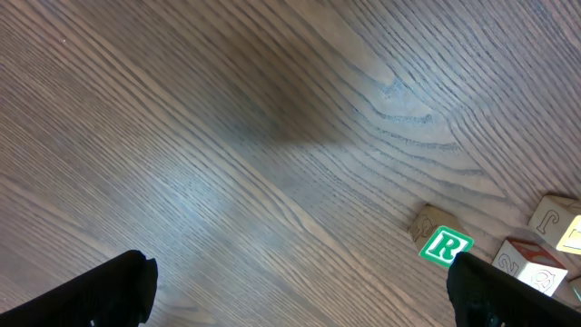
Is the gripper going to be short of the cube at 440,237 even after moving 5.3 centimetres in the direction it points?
yes
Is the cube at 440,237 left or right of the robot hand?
right
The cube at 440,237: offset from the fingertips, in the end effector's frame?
10.9 centimetres right; 7.0 centimetres down; 9.8 centimetres forward
